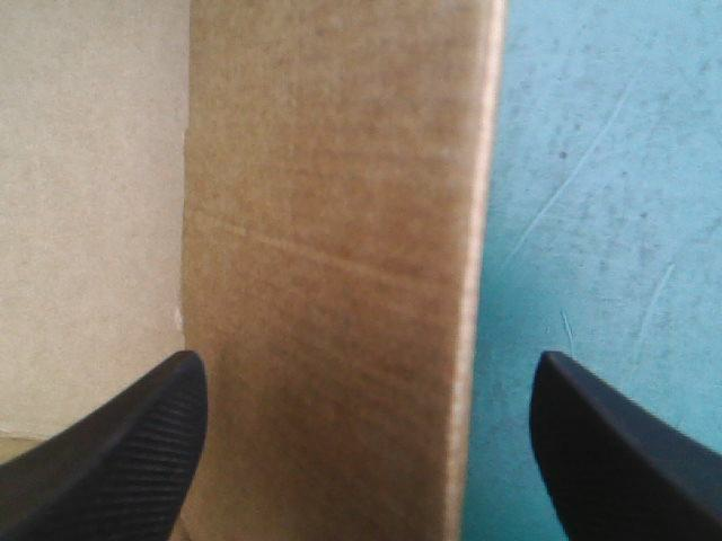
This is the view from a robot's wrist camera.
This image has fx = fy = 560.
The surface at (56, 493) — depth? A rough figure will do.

7 cm, roughly.

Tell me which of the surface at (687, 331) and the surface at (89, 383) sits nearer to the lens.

Pretty sure it's the surface at (687, 331).

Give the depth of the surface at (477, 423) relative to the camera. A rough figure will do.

Looks like 19 cm.

